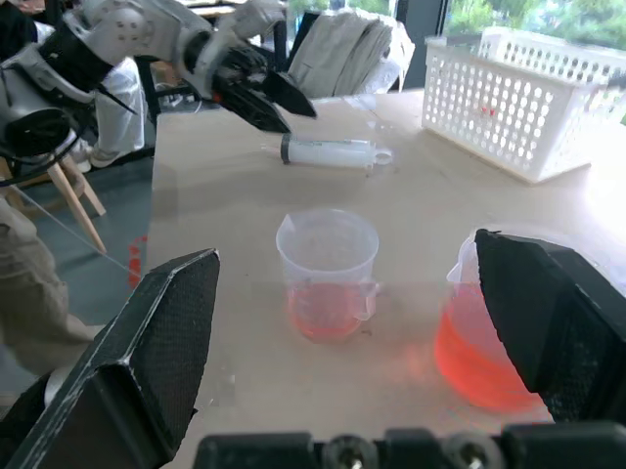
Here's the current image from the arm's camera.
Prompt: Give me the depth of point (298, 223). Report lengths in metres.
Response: Its depth is about 0.294 m.

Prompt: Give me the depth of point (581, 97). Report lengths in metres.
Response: Its depth is about 0.403 m.

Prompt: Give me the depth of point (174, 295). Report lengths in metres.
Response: Its depth is about 0.074 m.

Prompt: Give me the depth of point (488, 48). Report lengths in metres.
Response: Its depth is about 0.612 m.

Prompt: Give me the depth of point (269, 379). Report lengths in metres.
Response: Its depth is about 0.274 m.

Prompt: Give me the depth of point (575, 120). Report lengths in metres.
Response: Its depth is about 0.426 m.

